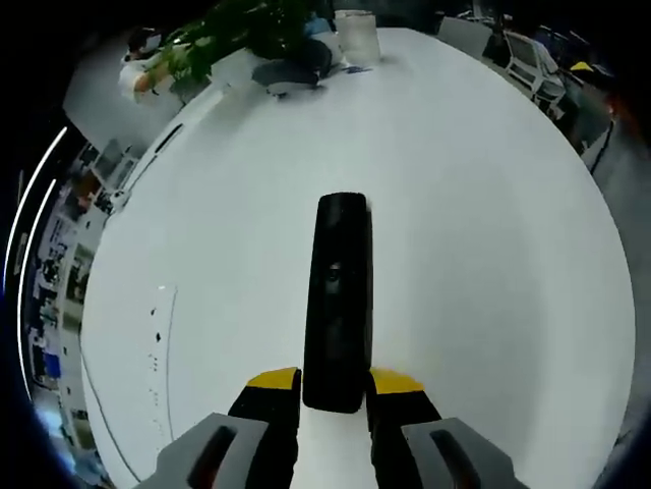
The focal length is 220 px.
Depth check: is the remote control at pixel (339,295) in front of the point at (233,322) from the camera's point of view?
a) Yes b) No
a)
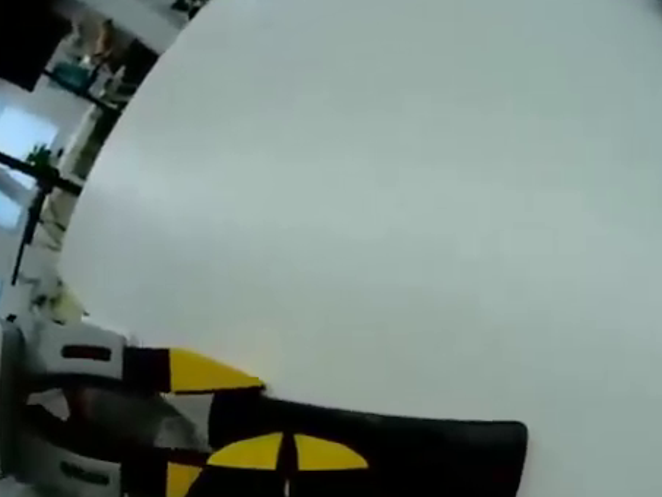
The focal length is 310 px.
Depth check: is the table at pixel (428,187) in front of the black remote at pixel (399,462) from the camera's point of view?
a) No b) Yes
a)
